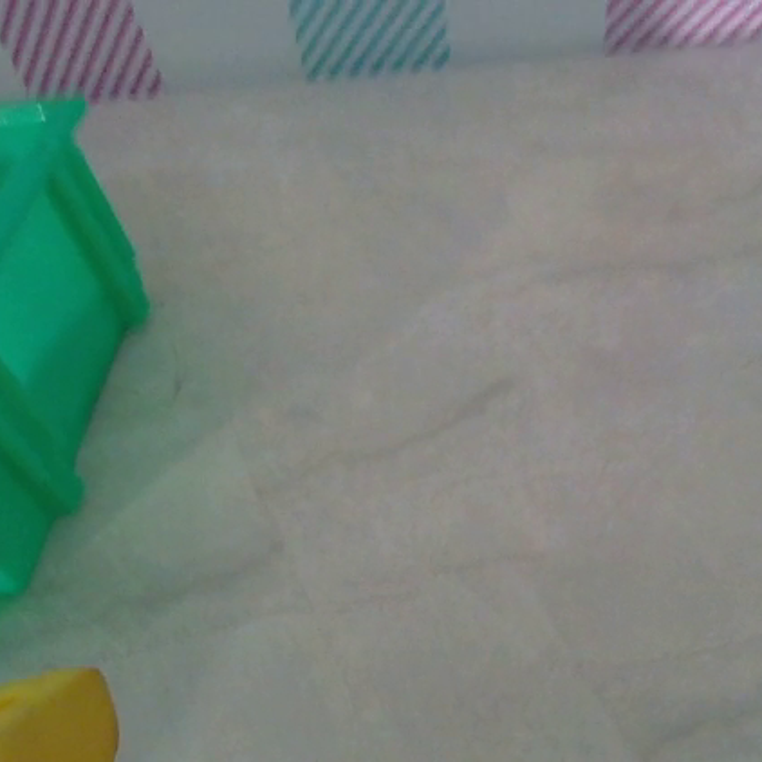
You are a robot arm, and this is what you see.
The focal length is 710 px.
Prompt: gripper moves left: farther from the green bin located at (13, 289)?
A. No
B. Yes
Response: A.

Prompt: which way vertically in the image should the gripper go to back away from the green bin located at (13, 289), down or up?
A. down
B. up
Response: A.

